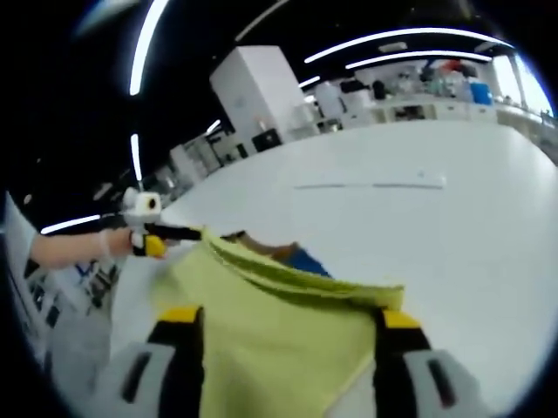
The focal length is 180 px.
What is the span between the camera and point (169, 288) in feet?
0.864

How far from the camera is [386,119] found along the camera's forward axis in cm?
220.8

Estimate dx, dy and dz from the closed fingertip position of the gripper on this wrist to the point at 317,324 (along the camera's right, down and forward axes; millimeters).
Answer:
(13, 22, 0)

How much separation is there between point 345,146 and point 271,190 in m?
0.295

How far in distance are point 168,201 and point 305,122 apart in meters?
4.494

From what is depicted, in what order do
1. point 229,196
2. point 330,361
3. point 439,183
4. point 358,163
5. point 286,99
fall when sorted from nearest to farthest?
1. point 330,361
2. point 439,183
3. point 358,163
4. point 229,196
5. point 286,99

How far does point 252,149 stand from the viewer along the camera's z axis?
305.0 cm

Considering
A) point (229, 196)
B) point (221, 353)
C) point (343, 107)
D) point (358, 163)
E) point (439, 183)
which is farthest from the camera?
point (343, 107)

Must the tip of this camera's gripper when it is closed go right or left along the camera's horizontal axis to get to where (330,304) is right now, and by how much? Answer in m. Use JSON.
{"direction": "right", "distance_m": 0.024}

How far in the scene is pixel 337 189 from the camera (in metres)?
0.313

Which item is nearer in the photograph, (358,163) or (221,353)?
(221,353)

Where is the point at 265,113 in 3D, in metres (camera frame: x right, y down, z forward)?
(-0.332, -1.717, 2.412)

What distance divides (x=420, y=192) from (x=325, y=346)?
0.229 m

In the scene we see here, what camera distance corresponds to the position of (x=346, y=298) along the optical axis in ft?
0.425

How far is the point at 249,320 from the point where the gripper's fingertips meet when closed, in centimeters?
6.5

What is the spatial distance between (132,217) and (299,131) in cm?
280.9

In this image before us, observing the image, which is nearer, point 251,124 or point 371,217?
point 371,217

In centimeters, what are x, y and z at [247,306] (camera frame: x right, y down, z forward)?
(-4.1, 8.4, 17.2)

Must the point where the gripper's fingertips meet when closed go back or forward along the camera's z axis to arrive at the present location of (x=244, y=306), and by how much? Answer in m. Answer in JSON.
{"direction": "forward", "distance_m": 0.047}

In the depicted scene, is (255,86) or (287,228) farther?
(255,86)

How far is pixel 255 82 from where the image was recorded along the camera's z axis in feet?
6.891

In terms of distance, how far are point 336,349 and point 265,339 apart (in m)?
0.062

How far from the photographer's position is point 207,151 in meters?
5.244

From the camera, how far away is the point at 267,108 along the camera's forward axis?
2.336 metres

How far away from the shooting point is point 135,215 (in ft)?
0.882

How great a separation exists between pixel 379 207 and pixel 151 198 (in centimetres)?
41.2

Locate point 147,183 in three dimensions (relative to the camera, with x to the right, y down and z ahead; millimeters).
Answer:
(-4201, -1277, 4237)
